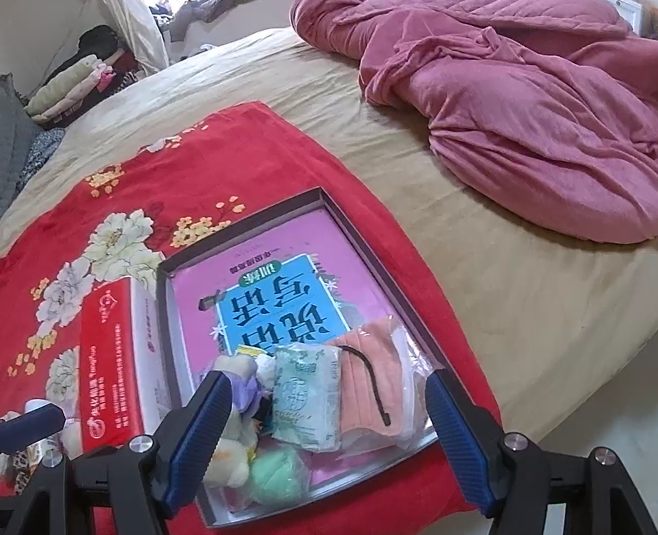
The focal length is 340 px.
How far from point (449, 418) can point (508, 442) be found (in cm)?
2.3

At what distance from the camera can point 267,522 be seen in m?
0.21

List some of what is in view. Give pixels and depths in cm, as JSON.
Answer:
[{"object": "crumpled pink quilt", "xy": [552, 112], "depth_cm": 31.1}, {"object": "tissue packet", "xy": [302, 395], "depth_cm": 22.3}]

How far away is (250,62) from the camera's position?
1.01 m

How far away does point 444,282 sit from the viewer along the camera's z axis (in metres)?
0.32

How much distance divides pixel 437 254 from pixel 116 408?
1.109 ft

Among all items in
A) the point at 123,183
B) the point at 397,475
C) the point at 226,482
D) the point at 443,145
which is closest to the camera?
the point at 226,482

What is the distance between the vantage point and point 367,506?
20.9 cm

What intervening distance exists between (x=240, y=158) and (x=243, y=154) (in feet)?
0.05

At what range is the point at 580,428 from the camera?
1.812ft

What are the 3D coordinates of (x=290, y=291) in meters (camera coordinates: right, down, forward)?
(-0.040, 0.025, 0.343)

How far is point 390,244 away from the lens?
344 millimetres

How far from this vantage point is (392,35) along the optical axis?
1.769 ft

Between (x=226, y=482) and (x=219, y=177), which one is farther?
(x=219, y=177)

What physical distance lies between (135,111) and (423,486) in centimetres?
134.5

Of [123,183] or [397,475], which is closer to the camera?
[397,475]

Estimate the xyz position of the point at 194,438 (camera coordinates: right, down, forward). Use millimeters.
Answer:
(-38, 48, 80)

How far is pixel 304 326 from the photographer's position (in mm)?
314
